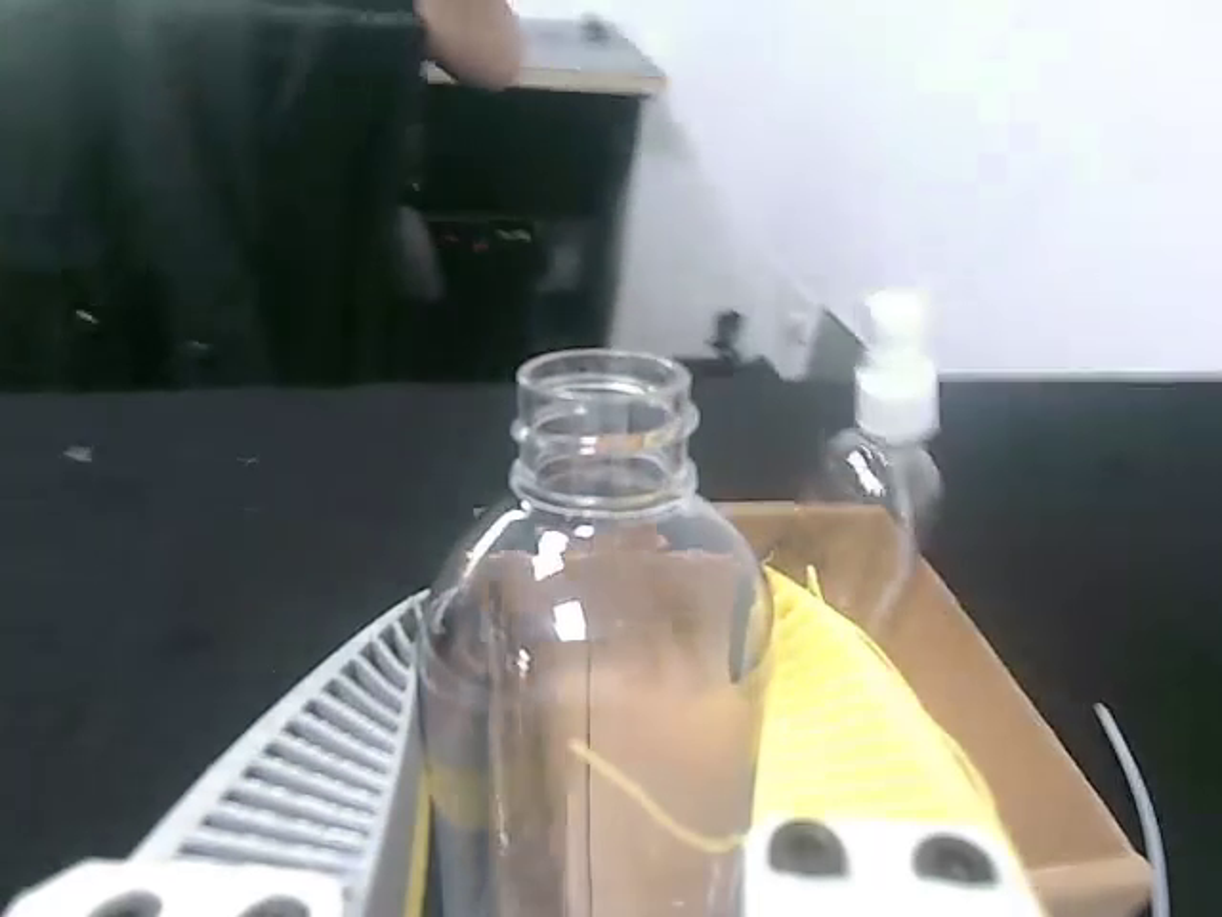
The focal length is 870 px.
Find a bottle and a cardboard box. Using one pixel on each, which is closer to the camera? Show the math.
Bottle: at (596, 629), depth ≈ 9.4 cm
Cardboard box: at (1089, 874), depth ≈ 21.9 cm
Comparison: 9.4 < 21.9
Answer: bottle
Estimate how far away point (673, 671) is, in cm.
9.4
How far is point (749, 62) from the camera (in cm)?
148.0
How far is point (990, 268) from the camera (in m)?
1.029
